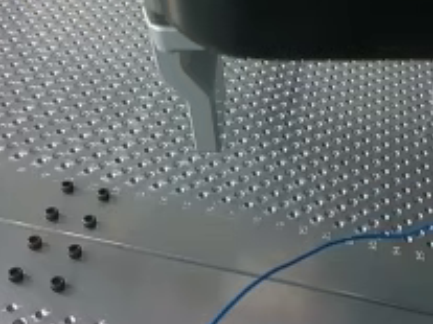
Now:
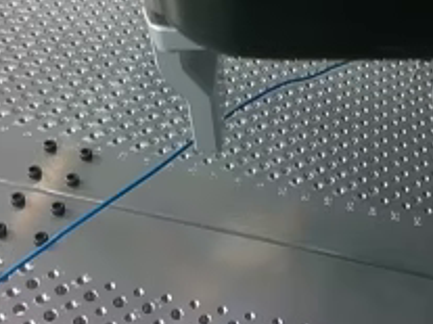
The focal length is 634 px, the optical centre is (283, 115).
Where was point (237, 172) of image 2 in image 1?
[256, 211]
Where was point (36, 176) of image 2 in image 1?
[53, 218]
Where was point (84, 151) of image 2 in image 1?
[102, 191]
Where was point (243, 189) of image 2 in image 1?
[263, 229]
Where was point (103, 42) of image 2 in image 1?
[121, 80]
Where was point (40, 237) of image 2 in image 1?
[57, 281]
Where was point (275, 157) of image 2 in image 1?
[294, 195]
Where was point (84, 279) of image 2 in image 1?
out of view
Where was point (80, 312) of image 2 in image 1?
out of view
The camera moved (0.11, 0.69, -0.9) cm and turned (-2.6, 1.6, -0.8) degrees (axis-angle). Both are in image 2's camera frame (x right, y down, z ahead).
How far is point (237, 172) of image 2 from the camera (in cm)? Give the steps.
Match in image 1: (256, 211)
Lens distortion: small
Corrected for the turn = (256, 211) rotated by (2.6, -1.6, 0.8) degrees = (237, 181)
Parallax in y = 181 - 172 = 9 px, too small to triangulate
Depth by eye: about 54.9 cm
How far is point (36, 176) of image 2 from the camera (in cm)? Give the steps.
Match in image 1: (53, 218)
Lens distortion: small
Corrected for the turn = (53, 218) rotated by (2.6, -1.6, 0.8) degrees = (33, 186)
Parallax in y = 186 - 176 = 10 px
Pixels from centre = 186 - 115 = 71 px
Depth = (focal length * move down - pixels from centre * move ahead) / parallax = (634 * 0.69 - 71 * (-0.9)) / 10 = (437.46 - (-63.9)) / 10 = 501.36 / 10 = 50.1 cm
